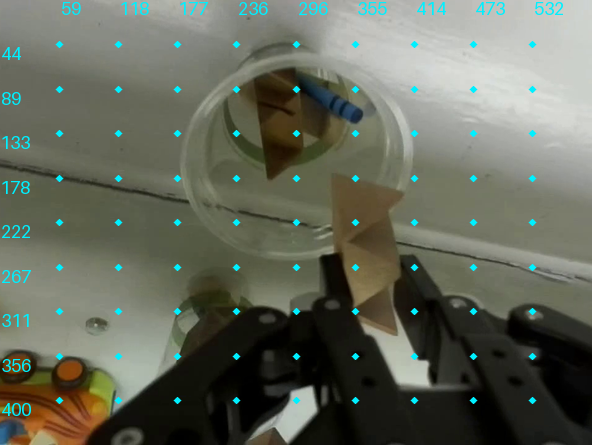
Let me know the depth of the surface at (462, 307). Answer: That's 12.6cm.
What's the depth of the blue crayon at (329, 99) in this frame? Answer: I'd say 21.7cm.
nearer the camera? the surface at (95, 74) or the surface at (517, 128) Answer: The surface at (95, 74) sits closer.
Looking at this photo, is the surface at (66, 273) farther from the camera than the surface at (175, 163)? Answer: Yes
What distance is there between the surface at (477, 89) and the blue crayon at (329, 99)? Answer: It's about 12.6cm.
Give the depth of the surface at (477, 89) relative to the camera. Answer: I'd estimate 29.0cm.
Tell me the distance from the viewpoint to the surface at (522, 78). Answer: About 28.9cm from the camera.
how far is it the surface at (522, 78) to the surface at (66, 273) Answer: 35.6cm
